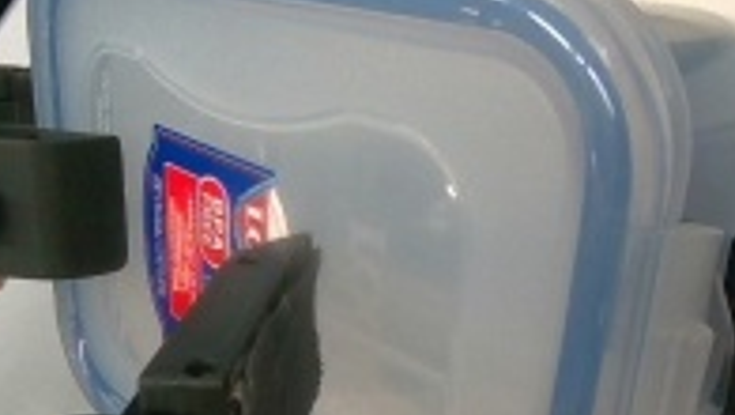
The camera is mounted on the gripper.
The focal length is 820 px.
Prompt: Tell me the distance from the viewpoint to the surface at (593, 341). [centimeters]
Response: 7.5 cm.

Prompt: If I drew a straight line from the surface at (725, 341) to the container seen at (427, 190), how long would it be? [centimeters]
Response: 3.9 cm.

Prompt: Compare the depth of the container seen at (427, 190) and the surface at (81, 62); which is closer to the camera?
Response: The container seen at (427, 190).

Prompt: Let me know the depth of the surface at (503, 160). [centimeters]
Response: 8.0 cm.

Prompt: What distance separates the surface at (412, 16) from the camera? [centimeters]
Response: 8.6 cm.

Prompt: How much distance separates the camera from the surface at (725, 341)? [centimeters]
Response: 9.2 cm.

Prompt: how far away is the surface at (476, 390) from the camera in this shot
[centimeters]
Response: 8.8 cm.

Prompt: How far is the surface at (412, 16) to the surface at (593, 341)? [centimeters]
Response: 3.8 cm.

